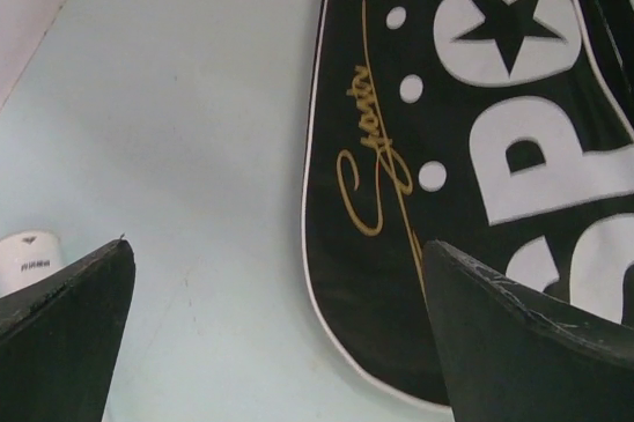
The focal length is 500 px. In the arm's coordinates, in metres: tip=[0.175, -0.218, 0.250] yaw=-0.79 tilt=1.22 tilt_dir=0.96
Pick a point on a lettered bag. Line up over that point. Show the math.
Lettered bag: at (498, 146)
Where the gripper would land: (426, 303)
Offset right in the picture ≈ 0.062 m
Offset up in the picture ≈ 0.096 m
Picture right, in the arm's axes = (cos(yaw), sin(yaw)) = (cos(-0.79), sin(-0.79)) = (0.704, -0.710)
Picture up, in the arm's axes = (-sin(yaw), cos(yaw)) = (0.710, 0.704)
Move = offset right × picture right + offset up × picture up = 0.062 × (0.704, -0.710) + 0.096 × (0.710, 0.704) = (0.112, 0.024) m
Target = tip + move = (0.175, -0.218) + (0.112, 0.024) = (0.287, -0.194) m
Length of the move = √(0.112² + 0.024²) = 0.115 m
Lined up before moving (within 0.02 m)? 0.115 ≥ 0.02, so no
